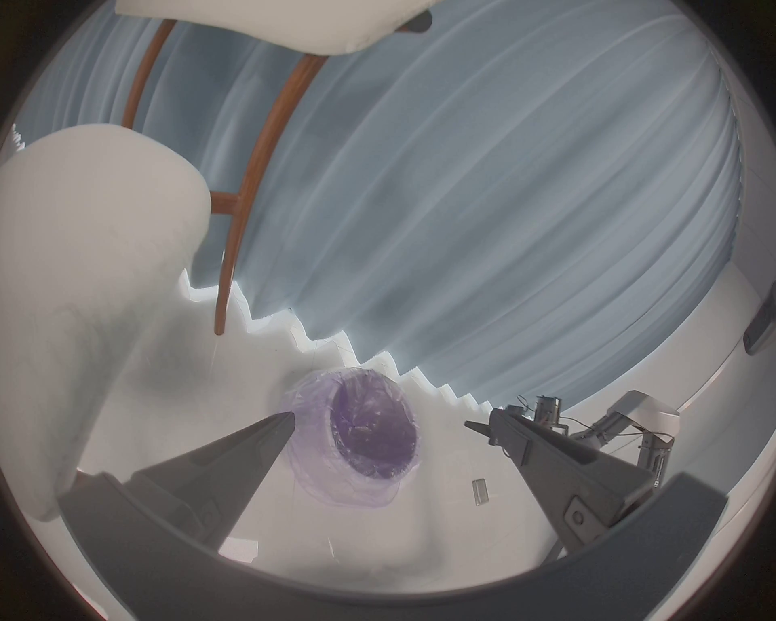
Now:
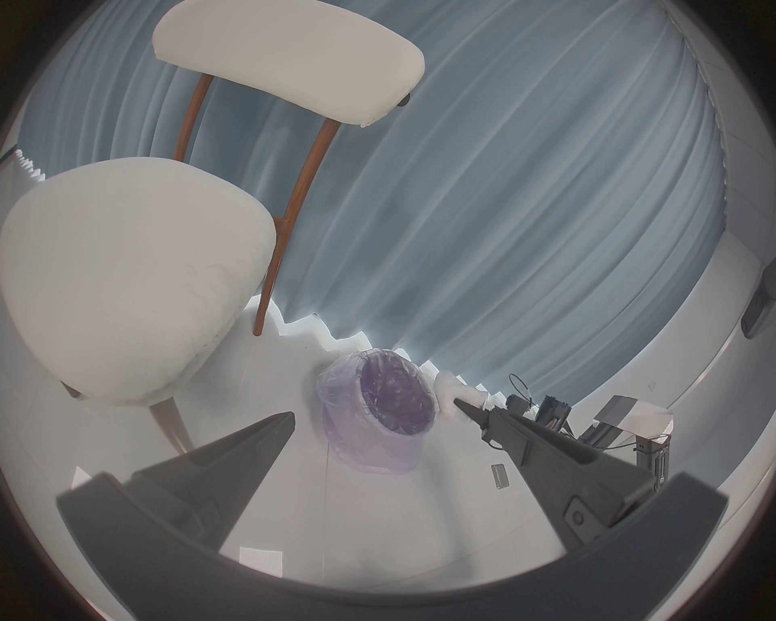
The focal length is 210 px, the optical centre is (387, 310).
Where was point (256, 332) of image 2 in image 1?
[217, 331]
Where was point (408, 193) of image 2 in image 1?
[411, 172]
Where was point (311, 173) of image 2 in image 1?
[276, 132]
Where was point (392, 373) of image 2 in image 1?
[372, 393]
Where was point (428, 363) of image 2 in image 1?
[417, 370]
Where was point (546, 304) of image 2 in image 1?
[552, 318]
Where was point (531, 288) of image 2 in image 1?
[539, 300]
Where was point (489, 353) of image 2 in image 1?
[483, 364]
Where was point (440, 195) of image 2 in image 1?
[453, 178]
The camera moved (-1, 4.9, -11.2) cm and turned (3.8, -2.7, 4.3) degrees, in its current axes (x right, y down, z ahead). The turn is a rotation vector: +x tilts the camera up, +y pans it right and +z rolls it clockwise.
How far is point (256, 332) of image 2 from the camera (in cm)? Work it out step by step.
In image 1: (217, 331)
Lens distortion: too large to triangulate
Depth by eye ≈ 59.1 cm
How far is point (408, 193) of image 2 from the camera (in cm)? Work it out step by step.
In image 1: (411, 172)
Lens distortion: too large to triangulate
Depth by eye ≈ 50.0 cm
